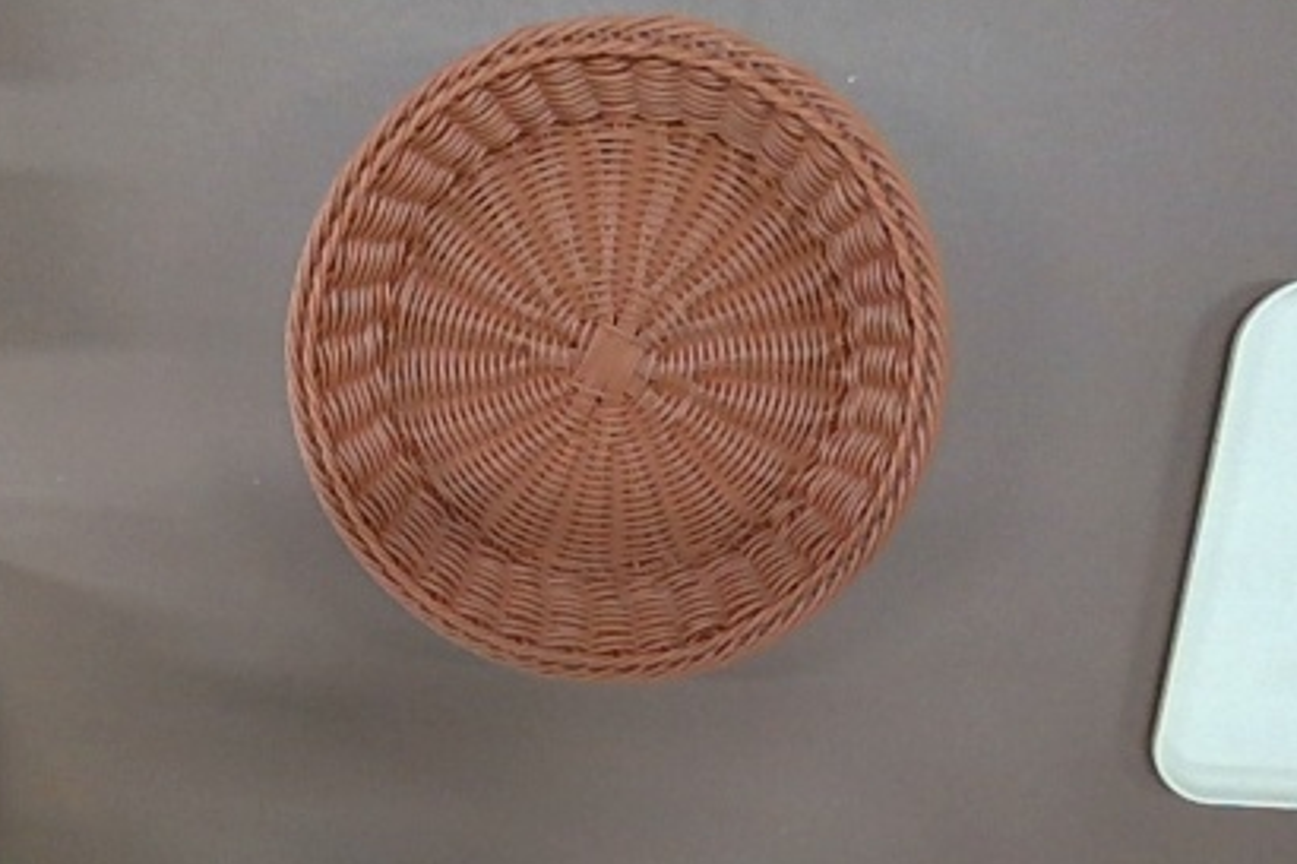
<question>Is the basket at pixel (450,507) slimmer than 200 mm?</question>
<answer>no</answer>
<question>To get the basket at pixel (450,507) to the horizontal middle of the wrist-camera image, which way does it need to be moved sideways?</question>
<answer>right</answer>
